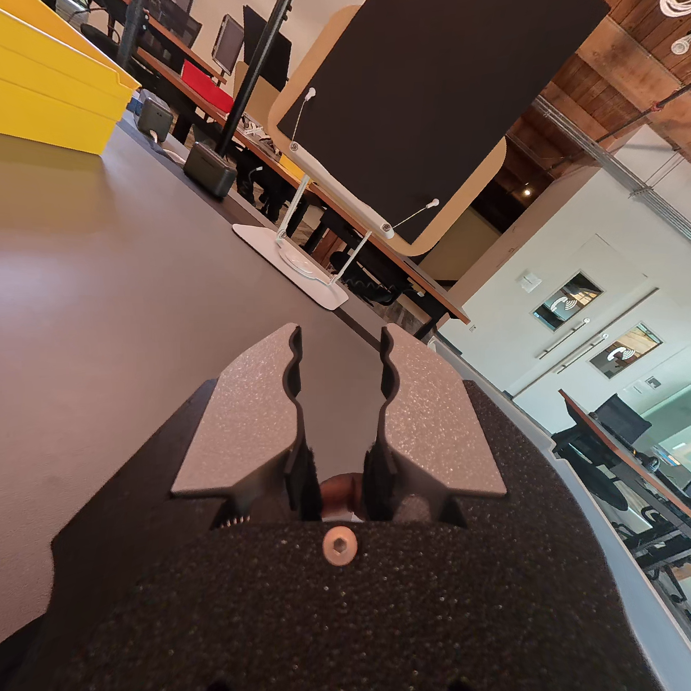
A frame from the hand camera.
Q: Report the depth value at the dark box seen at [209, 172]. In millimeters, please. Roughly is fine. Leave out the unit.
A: 530
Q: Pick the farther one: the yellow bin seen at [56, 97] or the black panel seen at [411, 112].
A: black panel
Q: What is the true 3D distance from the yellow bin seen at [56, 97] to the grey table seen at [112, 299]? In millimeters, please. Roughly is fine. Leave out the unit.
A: 250
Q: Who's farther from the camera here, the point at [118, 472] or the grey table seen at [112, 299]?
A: grey table seen at [112, 299]
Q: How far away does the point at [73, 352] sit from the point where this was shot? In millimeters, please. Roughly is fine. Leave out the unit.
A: 177
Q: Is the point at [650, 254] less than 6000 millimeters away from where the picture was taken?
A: Yes
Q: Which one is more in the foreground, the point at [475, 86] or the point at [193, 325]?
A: point at [193, 325]
